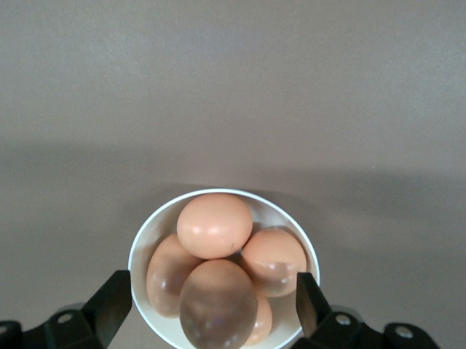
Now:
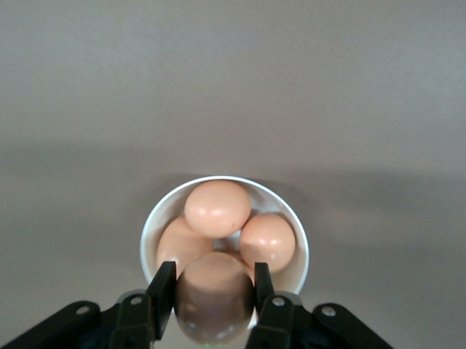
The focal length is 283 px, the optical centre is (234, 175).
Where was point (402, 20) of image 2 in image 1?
[424, 12]
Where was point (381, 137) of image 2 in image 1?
[398, 144]
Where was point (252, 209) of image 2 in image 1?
[254, 223]
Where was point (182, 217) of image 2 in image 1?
[175, 235]
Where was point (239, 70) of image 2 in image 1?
[239, 68]
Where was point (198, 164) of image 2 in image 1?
[194, 173]
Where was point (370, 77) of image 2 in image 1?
[387, 76]
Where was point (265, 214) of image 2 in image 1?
[269, 228]
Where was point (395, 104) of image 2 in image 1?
[414, 106]
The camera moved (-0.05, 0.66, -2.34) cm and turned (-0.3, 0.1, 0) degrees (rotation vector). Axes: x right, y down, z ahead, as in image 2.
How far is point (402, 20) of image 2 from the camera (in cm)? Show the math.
Same point in image 1: (424, 12)
Lens distortion: small
Corrected for the turn = (424, 12) rotated by (0.3, -0.1, 0) degrees = (424, 10)
Disparity in x = 424 - 402 = 22 px
Pixels from centre = 424 - 234 = 190 px
Depth = (focal length * move right - pixels from centre * move ahead) / disparity = (283 * (-0.05) - 190 * (-2.34)) / 22 = (-14.15 - (-444.6)) / 22 = 430.45 / 22 = 19.6 cm
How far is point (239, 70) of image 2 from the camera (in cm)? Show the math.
Same point in image 1: (239, 68)
Lens distortion: small
Corrected for the turn = (239, 68) rotated by (0.3, -0.1, 0) degrees = (239, 66)
Disparity in y = 66 - 70 = -4 px, too small to triangulate
Estimated depth ≈ 21.3 cm
